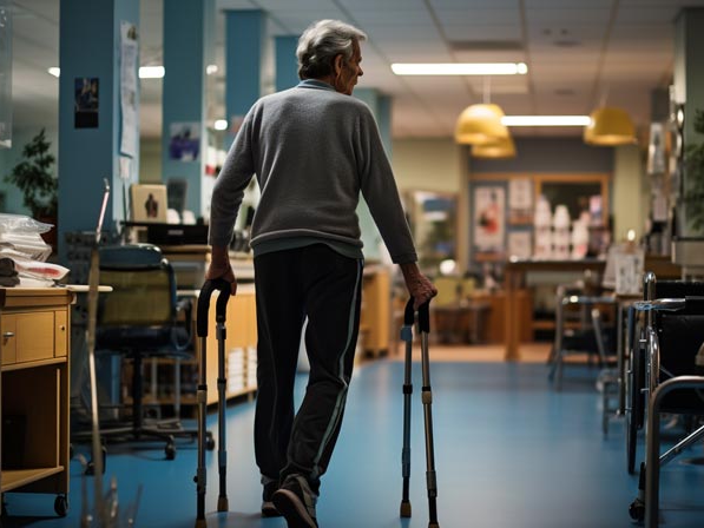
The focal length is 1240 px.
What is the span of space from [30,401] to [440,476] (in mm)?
1822

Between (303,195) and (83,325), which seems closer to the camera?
(303,195)

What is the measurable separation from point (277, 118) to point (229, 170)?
0.26m

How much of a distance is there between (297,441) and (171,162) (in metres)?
5.34

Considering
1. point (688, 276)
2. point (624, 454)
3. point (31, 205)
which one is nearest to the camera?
point (624, 454)

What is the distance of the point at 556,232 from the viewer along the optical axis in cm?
1878

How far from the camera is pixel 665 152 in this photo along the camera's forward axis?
39.7ft

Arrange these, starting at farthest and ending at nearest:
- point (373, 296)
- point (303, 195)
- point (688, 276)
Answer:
point (373, 296), point (688, 276), point (303, 195)

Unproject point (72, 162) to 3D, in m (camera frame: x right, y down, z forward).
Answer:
(-1.61, -0.59, 7.17)

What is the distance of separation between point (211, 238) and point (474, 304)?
13335 mm

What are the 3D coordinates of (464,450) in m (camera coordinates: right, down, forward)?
(0.56, 0.94, 6.24)

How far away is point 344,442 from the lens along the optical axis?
6517 millimetres

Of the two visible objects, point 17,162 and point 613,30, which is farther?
point 613,30

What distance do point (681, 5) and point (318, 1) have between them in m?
2.83

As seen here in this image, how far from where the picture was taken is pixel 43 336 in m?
4.41

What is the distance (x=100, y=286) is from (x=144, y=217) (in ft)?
6.62

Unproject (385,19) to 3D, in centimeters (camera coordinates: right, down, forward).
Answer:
(28, -205, 1035)

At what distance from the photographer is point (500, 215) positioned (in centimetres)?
1904

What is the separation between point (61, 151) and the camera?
7222 mm

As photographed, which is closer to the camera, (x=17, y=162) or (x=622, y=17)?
(x=17, y=162)

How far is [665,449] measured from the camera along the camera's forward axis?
616 centimetres

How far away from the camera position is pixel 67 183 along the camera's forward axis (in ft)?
23.5

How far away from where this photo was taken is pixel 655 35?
10.9 metres
